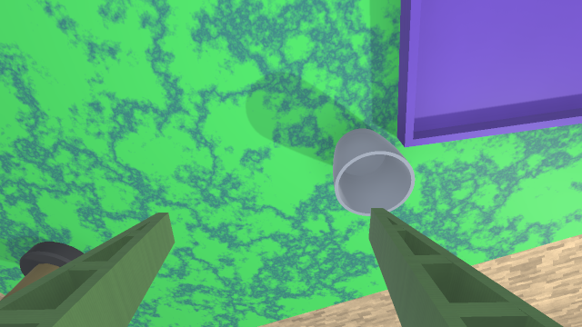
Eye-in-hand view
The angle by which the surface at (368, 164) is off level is 0 deg.
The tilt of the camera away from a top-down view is 30 deg.
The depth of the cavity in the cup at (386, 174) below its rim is 5.6 centimeters.
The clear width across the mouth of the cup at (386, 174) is 6.2 centimeters.
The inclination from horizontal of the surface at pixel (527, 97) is 0 deg.
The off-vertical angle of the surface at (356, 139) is 7 deg.
